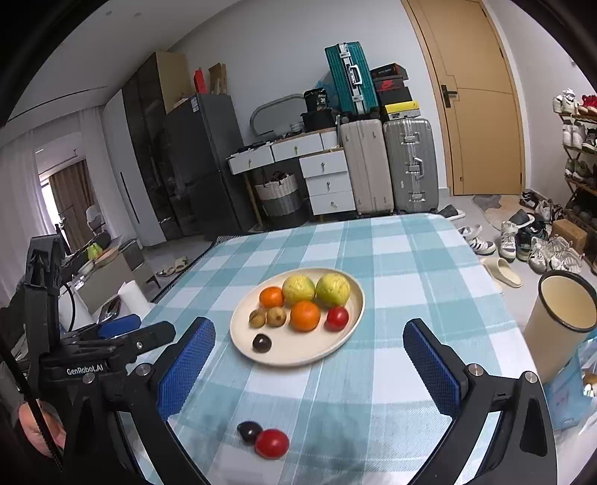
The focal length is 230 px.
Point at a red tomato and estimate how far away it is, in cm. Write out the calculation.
Position in the image: (336, 320)
Edge pixels: (334, 331), (340, 306)
Size in pixels = √((340 - 334)² + (331 - 306)²) = 26 px
True size ≈ 3.2 cm
Depth = focal length · true size / size in pixels = 230 · 3.2 / 26 = 28.3 cm
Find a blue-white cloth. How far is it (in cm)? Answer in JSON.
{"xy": [357, 415], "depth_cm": 18.6}
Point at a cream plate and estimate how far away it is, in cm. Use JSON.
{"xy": [293, 349], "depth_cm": 28.1}
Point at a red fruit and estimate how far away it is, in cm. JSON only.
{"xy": [272, 443], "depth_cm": 15.3}
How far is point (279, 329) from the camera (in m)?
0.32
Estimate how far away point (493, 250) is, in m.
0.97
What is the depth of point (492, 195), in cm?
171.6
